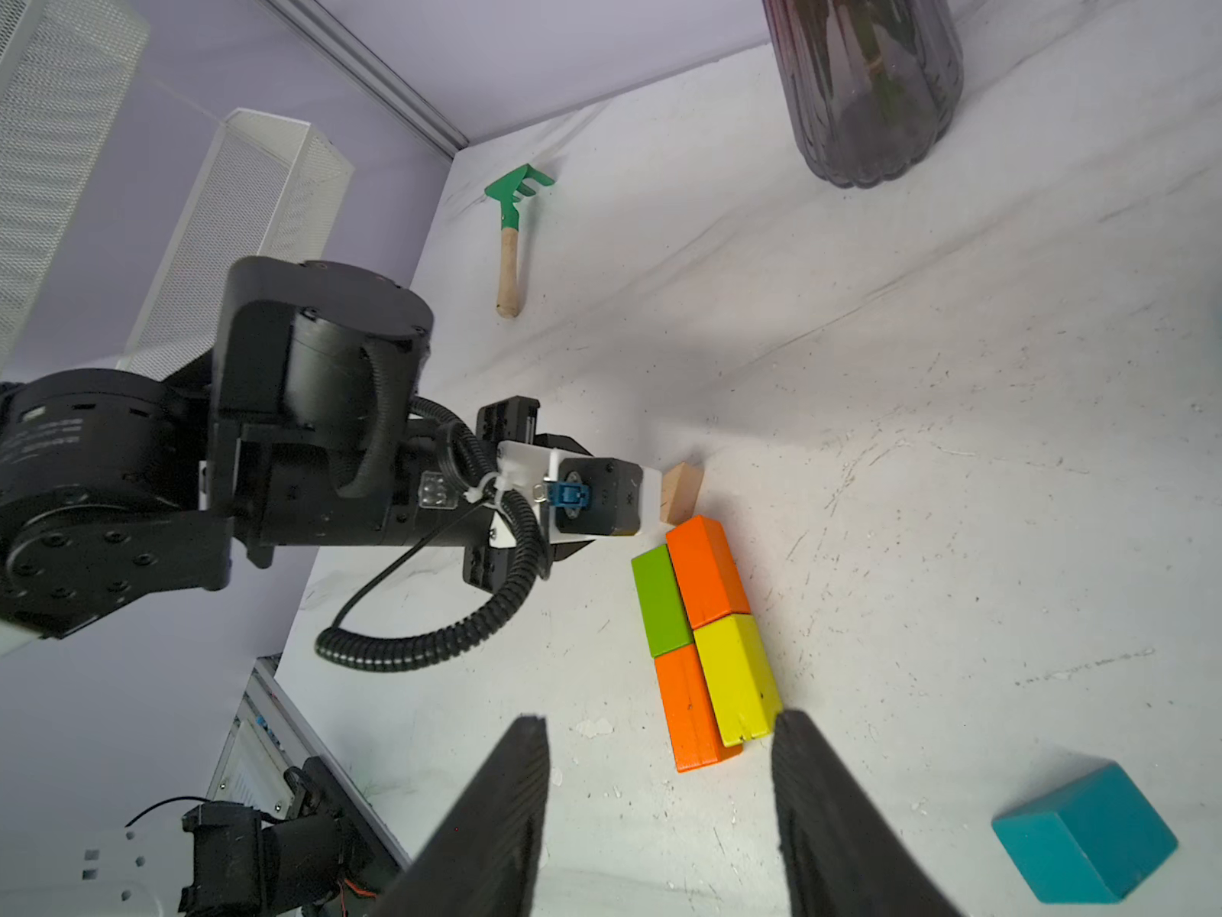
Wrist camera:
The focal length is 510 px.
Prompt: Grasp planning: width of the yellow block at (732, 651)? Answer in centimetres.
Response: I'd put it at 3.7 centimetres.

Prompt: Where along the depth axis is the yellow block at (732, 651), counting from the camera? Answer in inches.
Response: Roughly 11.6 inches.

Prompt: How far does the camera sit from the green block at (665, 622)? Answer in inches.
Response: Close to 12.7 inches.

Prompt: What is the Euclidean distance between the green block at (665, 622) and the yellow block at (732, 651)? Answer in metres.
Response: 0.047 metres

